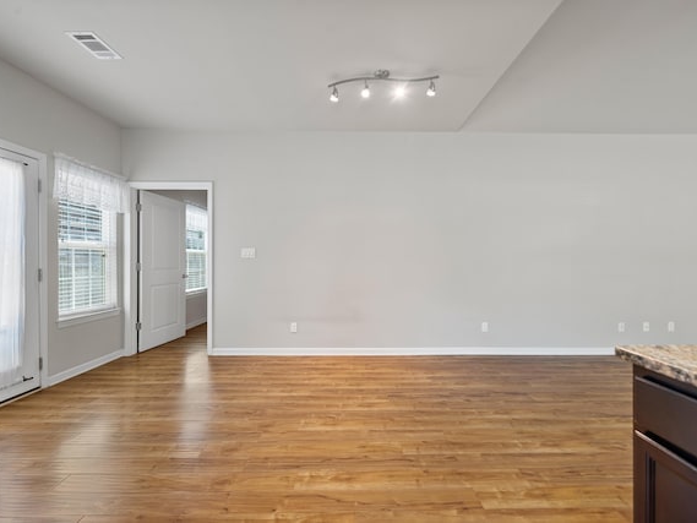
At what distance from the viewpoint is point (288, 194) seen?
437cm

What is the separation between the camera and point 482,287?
4.27 metres

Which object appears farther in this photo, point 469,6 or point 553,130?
point 553,130

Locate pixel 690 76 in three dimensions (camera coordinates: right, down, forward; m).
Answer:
(3.16, -1.71, 3.07)

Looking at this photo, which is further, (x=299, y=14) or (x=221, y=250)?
(x=221, y=250)

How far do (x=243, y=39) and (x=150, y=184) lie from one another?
262 cm

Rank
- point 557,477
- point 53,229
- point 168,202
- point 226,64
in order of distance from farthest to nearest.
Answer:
1. point 168,202
2. point 53,229
3. point 226,64
4. point 557,477

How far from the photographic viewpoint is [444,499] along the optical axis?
67.8 inches

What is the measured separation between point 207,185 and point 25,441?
9.64 feet

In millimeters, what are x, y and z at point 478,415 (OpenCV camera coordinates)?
(1000, 1182, 2626)

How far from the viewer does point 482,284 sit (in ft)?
14.0

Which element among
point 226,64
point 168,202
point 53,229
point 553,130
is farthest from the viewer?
point 168,202

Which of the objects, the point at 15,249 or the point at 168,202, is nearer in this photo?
the point at 15,249

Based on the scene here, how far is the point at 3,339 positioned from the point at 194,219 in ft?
11.8

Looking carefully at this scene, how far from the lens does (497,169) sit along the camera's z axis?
4.26 m

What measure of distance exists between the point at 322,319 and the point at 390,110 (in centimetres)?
252

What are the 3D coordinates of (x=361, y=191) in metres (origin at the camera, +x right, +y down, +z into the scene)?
(0.18, -0.87, 4.34)

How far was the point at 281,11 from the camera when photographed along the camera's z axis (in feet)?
7.25

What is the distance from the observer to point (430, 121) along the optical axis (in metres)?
3.93

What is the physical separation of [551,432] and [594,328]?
2.51 m

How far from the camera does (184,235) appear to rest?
18.0ft

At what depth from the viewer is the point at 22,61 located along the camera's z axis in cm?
292

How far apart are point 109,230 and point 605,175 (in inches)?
238
